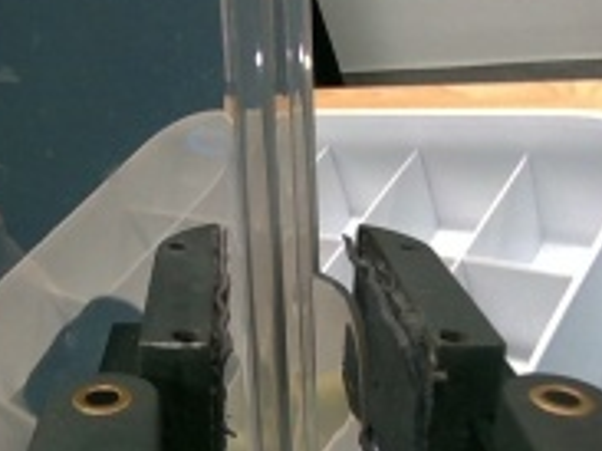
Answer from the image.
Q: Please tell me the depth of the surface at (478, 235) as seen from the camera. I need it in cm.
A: The surface at (478, 235) sits about 33.0 centimetres away.
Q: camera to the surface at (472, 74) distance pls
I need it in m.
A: The depth is 1.713 metres.
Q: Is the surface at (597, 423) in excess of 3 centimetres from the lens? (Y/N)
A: Y
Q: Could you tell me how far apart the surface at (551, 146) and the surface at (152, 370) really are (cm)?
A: They're about 31.1 centimetres apart.
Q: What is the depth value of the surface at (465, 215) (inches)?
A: Approximately 16.0 inches.
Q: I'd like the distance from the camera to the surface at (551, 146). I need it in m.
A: I'd say 0.351 metres.
